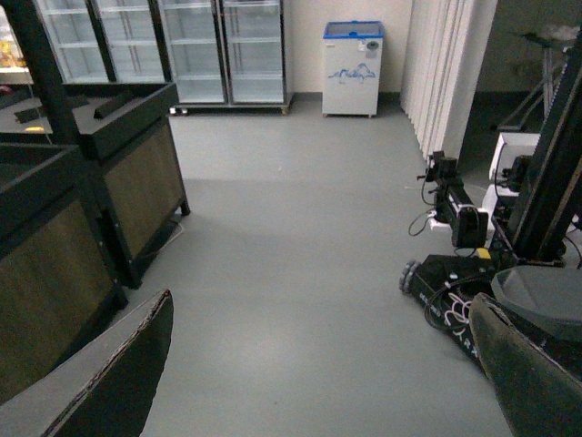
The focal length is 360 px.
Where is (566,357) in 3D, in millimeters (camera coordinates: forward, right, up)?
(73, 56, -27)

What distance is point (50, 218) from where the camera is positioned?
1.03 metres

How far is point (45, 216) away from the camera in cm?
101.1

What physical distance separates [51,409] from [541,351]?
9.4 cm

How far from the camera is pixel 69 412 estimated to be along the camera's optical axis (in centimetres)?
6.1

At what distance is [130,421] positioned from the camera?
3.14 inches

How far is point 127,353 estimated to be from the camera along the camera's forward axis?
7.6 cm

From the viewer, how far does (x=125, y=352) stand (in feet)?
0.25

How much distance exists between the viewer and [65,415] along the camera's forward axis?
60 millimetres

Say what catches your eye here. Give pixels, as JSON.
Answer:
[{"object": "small white freezer", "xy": [353, 68]}]

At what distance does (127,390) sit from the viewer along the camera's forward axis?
0.08 metres

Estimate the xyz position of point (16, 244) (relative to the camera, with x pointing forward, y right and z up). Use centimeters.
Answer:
(91.6, -70.1, -5.5)
